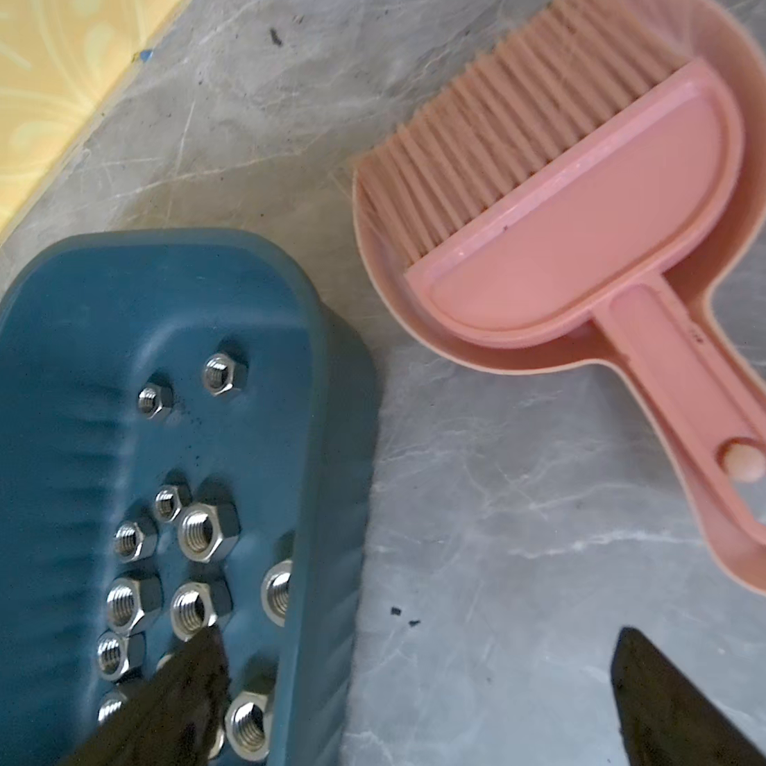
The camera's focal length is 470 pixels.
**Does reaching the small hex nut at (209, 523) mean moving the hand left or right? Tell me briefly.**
Left, I think.

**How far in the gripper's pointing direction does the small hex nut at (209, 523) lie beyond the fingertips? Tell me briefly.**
About 113 mm along the axis.

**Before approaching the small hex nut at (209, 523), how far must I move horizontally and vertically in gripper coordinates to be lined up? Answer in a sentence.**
Go 97 mm to the left and 71 mm down.

